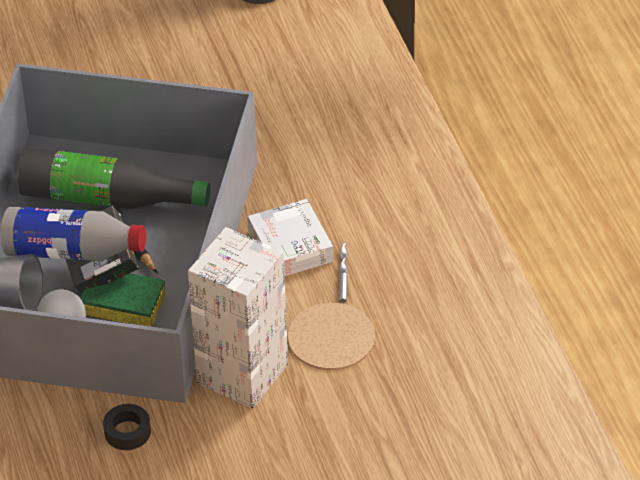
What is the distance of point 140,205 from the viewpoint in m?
3.182

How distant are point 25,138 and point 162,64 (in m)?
0.221

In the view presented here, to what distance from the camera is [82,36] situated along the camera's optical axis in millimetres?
3431

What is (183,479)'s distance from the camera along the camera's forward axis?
2917 millimetres

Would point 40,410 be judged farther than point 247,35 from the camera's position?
No

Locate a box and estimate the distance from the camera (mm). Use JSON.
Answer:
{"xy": [239, 317], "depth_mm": 2880}

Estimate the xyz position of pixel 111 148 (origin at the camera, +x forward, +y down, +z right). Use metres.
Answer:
(3.280, -0.115, -0.263)

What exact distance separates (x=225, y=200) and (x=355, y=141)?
10.63 inches

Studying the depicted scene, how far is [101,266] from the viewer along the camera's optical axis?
3.066 meters

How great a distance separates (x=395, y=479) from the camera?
2912mm

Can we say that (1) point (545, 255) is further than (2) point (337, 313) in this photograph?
Yes

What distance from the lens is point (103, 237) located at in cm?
299.8

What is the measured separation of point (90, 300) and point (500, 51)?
1.821 m

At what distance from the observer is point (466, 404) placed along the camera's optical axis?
2985 millimetres

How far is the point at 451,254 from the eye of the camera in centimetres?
314.8

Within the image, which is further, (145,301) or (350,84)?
(350,84)

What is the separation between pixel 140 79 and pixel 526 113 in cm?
154.4

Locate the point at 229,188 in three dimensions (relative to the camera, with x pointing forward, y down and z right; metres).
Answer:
(3.096, -0.061, -0.108)
